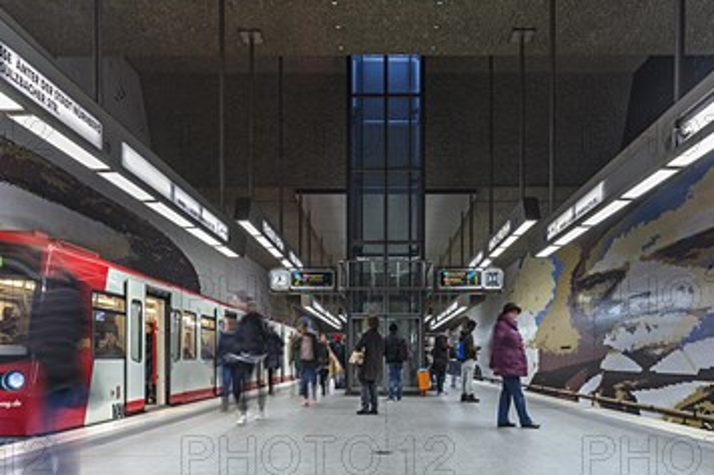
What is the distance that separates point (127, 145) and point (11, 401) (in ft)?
9.80

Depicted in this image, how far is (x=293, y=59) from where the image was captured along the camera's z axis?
51.9 ft

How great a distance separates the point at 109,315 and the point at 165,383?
11.4 ft

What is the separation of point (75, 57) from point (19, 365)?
474 centimetres

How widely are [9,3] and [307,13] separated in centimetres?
314

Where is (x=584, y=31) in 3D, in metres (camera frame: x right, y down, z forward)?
(2.65, -2.41, 9.99)

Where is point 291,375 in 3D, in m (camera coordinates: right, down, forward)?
(-2.71, 5.75, 36.85)

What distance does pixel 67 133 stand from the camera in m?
5.54

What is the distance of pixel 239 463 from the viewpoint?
7.14 m

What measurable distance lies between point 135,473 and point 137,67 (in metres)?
10.7

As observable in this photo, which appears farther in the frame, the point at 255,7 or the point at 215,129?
the point at 215,129

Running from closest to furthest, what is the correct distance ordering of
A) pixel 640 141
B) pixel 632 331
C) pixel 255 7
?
pixel 640 141 → pixel 255 7 → pixel 632 331

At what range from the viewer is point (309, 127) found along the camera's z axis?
1875 cm

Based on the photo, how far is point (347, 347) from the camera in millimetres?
17923

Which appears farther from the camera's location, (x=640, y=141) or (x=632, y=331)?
(x=632, y=331)

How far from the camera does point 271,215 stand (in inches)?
960

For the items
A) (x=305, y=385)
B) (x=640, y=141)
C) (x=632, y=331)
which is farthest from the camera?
(x=305, y=385)

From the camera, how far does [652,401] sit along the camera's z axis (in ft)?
39.1

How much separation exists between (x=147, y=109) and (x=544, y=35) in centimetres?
930

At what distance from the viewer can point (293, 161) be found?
19.2 metres

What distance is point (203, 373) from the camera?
58.1 ft

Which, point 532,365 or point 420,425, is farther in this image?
point 532,365

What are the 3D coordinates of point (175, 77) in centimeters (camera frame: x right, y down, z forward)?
(-353, -313, 1689)
